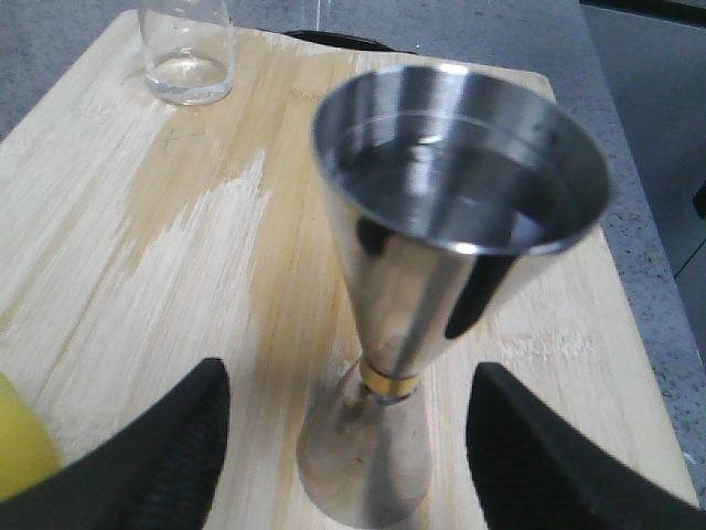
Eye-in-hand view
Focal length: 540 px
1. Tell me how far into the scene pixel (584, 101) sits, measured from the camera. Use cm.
38.4 cm
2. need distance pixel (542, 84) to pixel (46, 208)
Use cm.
29.1 cm
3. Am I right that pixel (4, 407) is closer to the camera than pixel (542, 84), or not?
yes
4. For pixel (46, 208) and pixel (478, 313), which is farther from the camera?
pixel (46, 208)
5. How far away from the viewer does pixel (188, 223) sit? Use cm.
22.6 cm
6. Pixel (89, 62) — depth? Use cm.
30.4 cm
